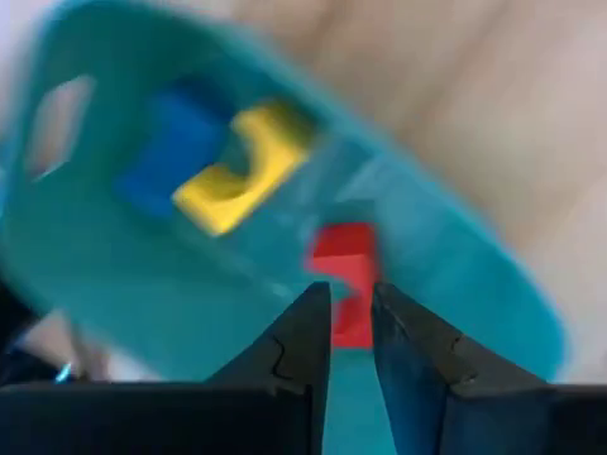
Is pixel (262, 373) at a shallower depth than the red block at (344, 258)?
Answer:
Yes.
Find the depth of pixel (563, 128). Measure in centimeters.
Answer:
Approximately 17.2 cm.
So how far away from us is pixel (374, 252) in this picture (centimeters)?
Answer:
Approximately 20.5 cm.
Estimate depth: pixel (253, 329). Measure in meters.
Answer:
Approximately 0.235 m.
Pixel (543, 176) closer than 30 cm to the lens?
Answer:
Yes.
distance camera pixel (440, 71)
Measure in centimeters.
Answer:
Approximately 17.2 cm.
